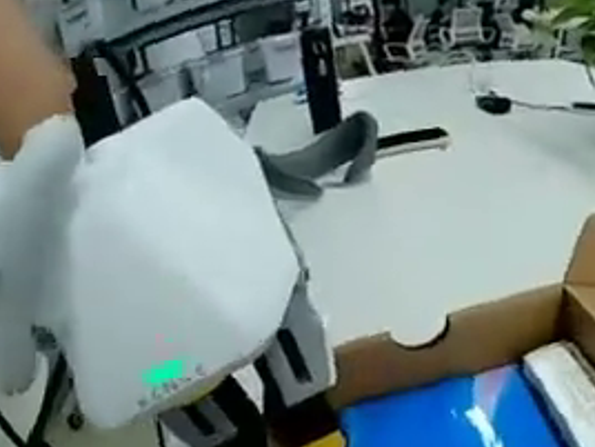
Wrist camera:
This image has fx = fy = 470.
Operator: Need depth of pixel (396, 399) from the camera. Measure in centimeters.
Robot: 21 cm
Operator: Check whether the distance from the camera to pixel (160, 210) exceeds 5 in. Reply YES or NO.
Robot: NO
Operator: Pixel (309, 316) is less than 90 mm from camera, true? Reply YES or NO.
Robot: NO
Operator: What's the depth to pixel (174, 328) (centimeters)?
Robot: 10 cm
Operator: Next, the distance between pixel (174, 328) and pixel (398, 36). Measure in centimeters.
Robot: 541 cm
